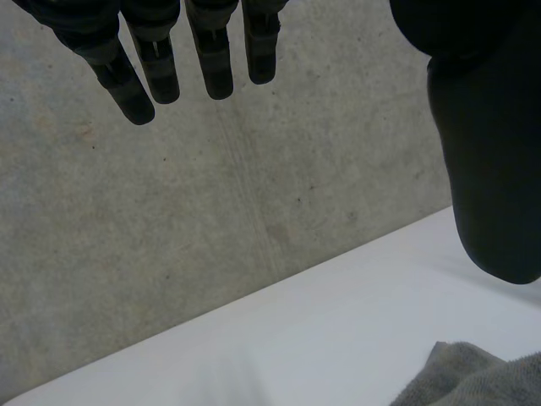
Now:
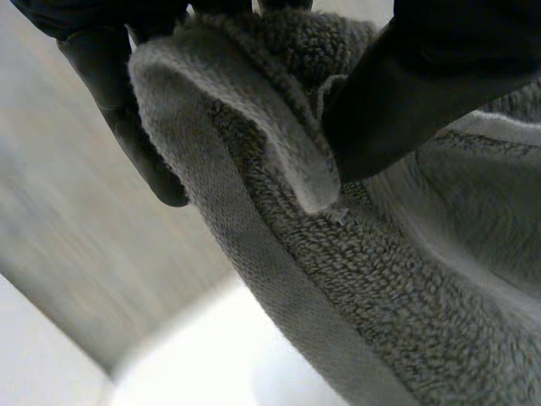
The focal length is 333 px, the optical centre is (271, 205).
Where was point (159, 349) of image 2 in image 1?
[45, 393]
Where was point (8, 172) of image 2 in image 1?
out of view
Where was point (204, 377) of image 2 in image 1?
out of view
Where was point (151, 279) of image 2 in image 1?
[63, 317]
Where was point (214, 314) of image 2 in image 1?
[112, 367]
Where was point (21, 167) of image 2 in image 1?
out of view
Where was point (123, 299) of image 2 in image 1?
[28, 331]
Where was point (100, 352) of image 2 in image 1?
out of view
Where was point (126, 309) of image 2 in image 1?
[27, 342]
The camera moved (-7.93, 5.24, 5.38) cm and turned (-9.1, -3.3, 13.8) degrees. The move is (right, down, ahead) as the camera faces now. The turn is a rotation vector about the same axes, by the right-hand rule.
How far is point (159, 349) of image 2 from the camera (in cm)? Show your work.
Match in image 1: (45, 393)
Lens distortion: small
Without the rotation = (45, 393) rotated by (9.1, 3.3, -13.8) degrees = (127, 364)
Parallax in x = 127 - 159 = -32 px
Pixels from centre = 127 - 271 = -144 px
Depth = (focal length * move right - pixels from centre * move ahead) / parallax = (333 * (-7.93) - (-144) * 5.38) / (-32) = (-2640.69 - (-774.72)) / (-32) = -1865.97 / (-32) = 58.3 cm
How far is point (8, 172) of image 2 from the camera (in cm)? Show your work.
Match in image 1: out of view, so can't triangulate
Depth by eye: about 50.6 cm
